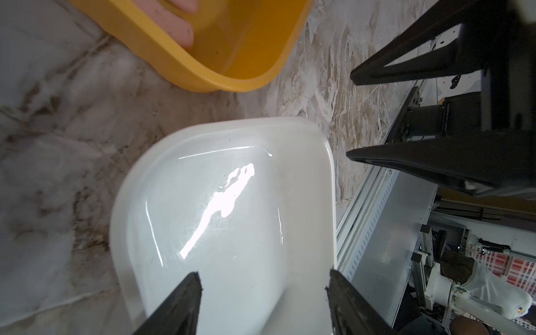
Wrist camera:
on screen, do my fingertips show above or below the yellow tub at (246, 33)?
below
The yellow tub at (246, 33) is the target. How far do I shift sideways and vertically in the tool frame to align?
left: 1.6 centimetres / up: 11.8 centimetres
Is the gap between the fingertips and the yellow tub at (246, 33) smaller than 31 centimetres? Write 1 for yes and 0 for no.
1
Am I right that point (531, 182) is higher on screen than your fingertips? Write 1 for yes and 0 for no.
1
